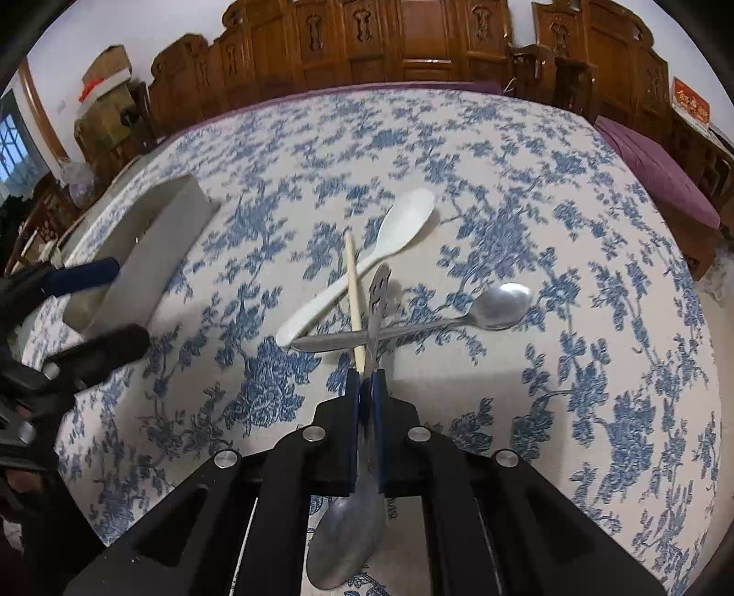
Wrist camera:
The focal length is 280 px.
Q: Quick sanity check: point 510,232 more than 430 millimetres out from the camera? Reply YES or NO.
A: NO
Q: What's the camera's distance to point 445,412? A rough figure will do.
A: about 14 centimetres
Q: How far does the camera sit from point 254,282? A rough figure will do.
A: about 21 centimetres
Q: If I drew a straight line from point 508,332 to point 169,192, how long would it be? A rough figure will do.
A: about 39 centimetres
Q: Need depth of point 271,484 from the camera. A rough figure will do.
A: about 6 centimetres
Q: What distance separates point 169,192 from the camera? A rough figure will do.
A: about 28 centimetres
